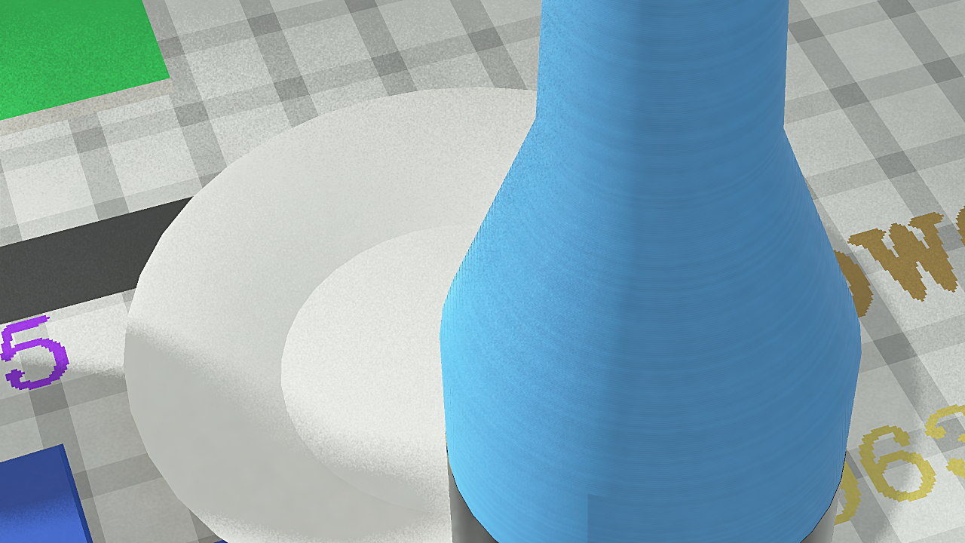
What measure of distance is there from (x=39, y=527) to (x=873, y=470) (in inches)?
6.89

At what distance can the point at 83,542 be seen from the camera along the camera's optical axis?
418mm

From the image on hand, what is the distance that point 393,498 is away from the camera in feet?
1.48

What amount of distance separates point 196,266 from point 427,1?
11.8 centimetres

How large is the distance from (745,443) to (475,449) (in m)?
0.04

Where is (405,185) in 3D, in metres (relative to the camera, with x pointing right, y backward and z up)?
(-0.018, -0.506, 0.020)

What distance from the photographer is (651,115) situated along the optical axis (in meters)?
0.25

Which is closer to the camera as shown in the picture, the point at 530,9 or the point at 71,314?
the point at 71,314

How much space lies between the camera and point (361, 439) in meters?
0.46

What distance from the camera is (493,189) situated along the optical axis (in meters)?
0.51

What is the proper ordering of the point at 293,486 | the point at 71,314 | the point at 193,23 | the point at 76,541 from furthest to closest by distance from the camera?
the point at 193,23 > the point at 71,314 > the point at 293,486 > the point at 76,541

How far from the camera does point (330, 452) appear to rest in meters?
0.46

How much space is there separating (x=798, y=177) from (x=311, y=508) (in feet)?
0.62

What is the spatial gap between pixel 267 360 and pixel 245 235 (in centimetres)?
3.3

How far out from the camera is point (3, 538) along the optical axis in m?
0.42

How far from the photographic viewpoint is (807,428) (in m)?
0.29

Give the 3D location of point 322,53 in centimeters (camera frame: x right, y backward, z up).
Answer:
(-4.1, -55.1, 5.6)

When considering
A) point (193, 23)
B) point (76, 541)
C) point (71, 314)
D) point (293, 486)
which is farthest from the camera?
point (193, 23)

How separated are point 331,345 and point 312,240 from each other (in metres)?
0.03

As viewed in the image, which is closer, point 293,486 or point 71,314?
point 293,486

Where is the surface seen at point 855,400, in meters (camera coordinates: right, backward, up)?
(0.082, -0.471, -0.028)

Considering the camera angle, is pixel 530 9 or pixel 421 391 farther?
pixel 530 9

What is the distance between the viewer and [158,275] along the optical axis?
1.569 ft
